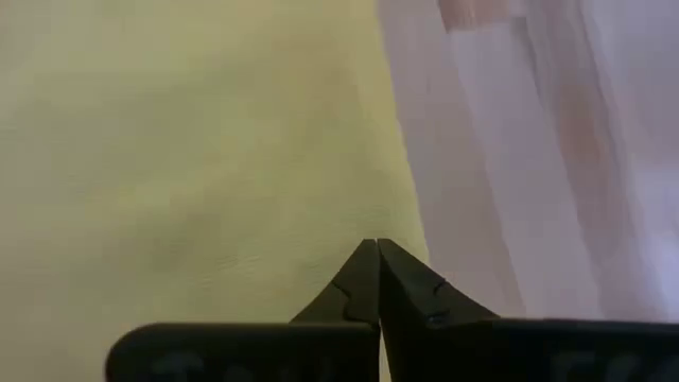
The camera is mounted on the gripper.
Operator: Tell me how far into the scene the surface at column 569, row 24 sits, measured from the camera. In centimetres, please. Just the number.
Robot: 16.2
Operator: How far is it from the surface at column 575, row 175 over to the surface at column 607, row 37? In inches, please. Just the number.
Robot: 2.8
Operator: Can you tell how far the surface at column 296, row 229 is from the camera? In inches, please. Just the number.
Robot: 4.7
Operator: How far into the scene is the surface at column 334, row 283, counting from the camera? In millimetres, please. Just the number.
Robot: 74
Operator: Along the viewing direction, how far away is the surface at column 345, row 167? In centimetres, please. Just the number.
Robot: 12.6
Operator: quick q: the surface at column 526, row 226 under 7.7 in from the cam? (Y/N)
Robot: Y.
